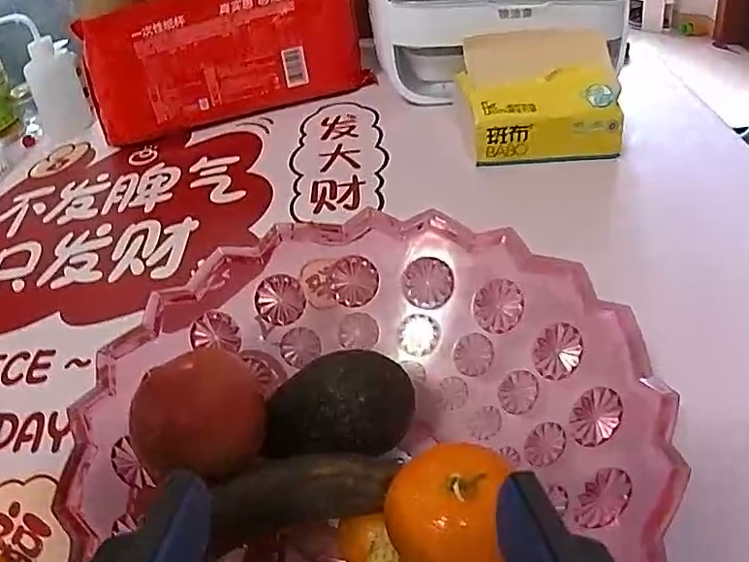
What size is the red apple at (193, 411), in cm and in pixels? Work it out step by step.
Actual size ≈ 5.6 cm
Edge pixels: (170, 360), (224, 476)
Apparent size = √((224 − 170)² + (476 − 360)²) = 128 px
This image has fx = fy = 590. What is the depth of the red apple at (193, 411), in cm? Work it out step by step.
Distance = focal length × actual size / apparent size = 590 × 5.6 / 128 = 25.8 cm
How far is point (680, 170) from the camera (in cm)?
45.1
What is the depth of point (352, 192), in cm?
47.4
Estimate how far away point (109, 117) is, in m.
0.557
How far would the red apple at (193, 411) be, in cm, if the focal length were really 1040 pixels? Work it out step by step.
Distance = focal length × actual size / apparent size = 1040 × 5.6 / 128 = 45.5 cm
